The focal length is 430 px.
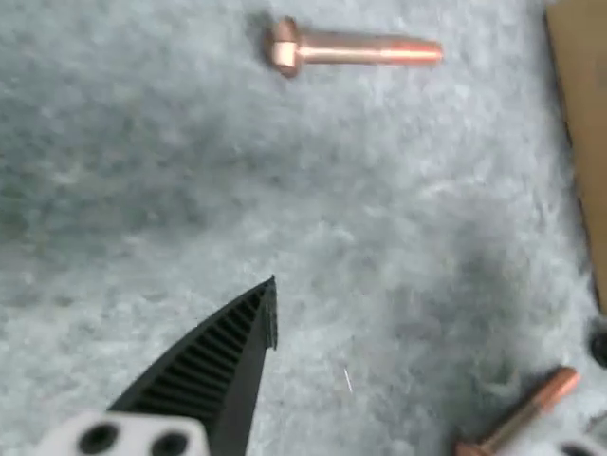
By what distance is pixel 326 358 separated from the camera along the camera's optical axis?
166mm

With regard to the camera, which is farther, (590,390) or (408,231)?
(590,390)

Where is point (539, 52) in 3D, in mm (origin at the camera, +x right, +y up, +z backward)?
(114, 84, -207)

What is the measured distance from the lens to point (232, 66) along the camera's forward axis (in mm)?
160

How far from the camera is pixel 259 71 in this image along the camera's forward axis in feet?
0.534

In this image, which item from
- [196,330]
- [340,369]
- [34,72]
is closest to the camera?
[196,330]

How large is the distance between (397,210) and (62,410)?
0.140 meters

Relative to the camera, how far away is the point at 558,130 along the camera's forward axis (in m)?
0.209

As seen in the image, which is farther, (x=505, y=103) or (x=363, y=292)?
(x=505, y=103)

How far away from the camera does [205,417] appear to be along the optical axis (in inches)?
3.24

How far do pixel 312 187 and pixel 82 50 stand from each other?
0.092m

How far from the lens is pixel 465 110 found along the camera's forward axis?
0.192 meters

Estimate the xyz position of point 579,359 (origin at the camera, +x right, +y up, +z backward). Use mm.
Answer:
(132, -63, -206)

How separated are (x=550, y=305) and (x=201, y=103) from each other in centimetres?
17.9

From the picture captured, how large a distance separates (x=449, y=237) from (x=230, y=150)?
100mm

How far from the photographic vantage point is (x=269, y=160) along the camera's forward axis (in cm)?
16.2

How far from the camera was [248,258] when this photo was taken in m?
0.158

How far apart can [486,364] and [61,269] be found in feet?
0.567

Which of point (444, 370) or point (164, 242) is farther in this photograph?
point (444, 370)

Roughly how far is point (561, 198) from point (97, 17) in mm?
211

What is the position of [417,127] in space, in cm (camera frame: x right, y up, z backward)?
(4.9, 4.3, -18.4)

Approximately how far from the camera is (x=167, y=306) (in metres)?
0.149

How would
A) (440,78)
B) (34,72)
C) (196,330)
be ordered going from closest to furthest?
(196,330) < (34,72) < (440,78)
